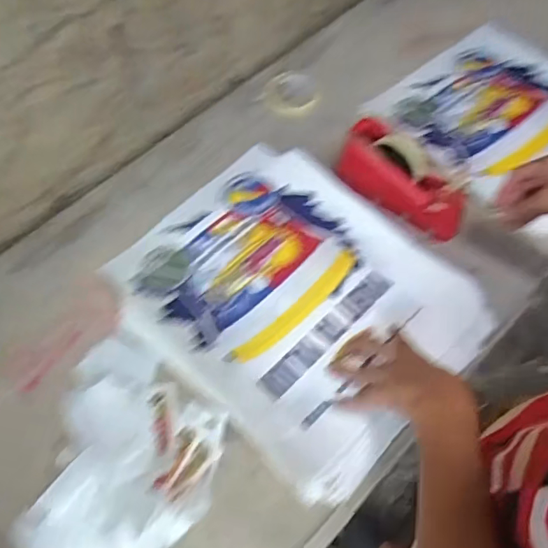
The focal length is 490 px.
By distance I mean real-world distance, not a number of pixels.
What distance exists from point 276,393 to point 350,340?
0.11 m

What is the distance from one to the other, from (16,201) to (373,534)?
1106 millimetres

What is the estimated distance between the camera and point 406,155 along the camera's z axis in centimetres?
71.1

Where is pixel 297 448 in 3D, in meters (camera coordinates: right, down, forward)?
(0.028, 0.207, 0.587)

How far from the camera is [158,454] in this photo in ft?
2.03

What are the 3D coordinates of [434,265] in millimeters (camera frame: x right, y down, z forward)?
(225, -12, 695)

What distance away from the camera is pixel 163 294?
688 millimetres

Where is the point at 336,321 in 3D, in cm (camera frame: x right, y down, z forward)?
(8.1, 6.2, 64.7)

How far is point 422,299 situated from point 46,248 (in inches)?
23.09

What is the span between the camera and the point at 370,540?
122.6 centimetres

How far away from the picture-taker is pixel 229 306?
2.207 ft

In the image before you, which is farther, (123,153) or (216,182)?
(123,153)

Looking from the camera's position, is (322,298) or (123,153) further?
(123,153)

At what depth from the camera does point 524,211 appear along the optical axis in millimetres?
605

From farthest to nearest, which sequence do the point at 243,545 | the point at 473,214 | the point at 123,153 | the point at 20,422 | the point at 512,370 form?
the point at 512,370 → the point at 123,153 → the point at 473,214 → the point at 20,422 → the point at 243,545

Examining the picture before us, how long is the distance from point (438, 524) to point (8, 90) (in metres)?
0.71

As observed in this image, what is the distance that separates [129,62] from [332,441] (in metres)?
0.63

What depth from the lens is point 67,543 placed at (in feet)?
1.87

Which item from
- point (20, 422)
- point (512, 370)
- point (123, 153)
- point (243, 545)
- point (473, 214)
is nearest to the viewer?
point (243, 545)

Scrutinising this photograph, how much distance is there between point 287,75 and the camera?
2.956ft

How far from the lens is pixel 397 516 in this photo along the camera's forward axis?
1.25 m

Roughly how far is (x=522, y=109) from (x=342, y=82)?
0.31 m
